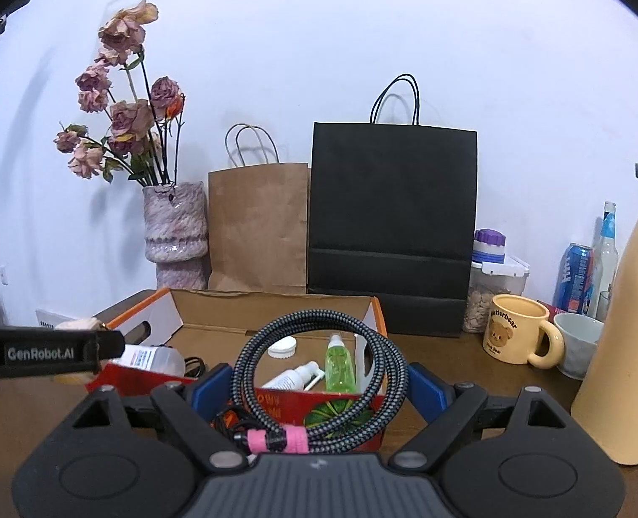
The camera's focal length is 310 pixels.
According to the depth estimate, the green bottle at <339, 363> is 13.3 inches from the camera.
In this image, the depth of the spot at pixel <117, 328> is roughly 12.7 inches.
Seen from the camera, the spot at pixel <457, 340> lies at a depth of 17.3 inches.
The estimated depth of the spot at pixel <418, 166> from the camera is 16.7 inches.
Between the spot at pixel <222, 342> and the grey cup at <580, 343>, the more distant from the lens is the spot at pixel <222, 342>.
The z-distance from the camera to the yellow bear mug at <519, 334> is 13.8 inches.
